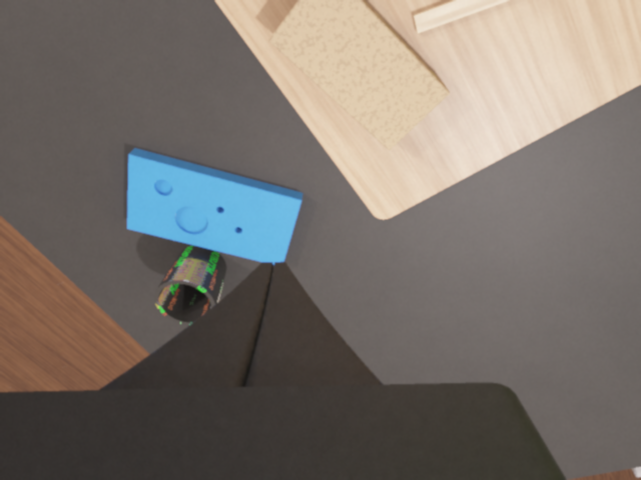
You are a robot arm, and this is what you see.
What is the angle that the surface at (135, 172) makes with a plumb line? about 90°
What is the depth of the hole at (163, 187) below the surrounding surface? about 0.4 cm
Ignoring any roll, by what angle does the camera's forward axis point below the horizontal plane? about 55°
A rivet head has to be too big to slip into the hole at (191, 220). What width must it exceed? about 2.6 cm
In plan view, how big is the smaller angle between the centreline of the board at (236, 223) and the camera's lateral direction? about 15°
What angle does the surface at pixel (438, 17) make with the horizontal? about 0°
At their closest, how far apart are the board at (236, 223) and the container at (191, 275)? about 0.6 cm
